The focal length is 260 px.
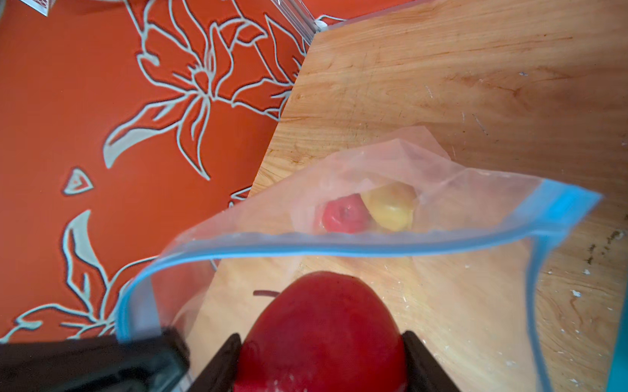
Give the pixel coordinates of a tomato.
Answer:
[318, 373]

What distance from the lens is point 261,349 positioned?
0.081 meters

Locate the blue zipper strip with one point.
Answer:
[321, 247]

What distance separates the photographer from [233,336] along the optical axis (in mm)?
92

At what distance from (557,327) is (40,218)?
0.654 m

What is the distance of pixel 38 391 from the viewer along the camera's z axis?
0.242 ft

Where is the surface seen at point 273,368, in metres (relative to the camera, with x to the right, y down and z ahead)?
(-0.012, 0.048, 0.076)

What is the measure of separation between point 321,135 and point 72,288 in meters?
0.493

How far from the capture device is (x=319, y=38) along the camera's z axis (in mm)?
572

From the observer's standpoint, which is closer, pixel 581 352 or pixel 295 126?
pixel 581 352

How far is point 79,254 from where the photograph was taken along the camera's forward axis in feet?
1.458

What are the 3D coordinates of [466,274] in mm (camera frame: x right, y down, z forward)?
(156, 75, 254)

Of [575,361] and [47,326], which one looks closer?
[575,361]

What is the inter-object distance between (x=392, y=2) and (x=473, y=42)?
206 millimetres

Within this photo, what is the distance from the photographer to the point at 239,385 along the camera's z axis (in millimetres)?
69

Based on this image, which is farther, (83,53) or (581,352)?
(83,53)

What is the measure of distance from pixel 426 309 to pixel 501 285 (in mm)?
74

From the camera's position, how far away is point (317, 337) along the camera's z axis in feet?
0.254

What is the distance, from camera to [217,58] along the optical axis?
51.9cm
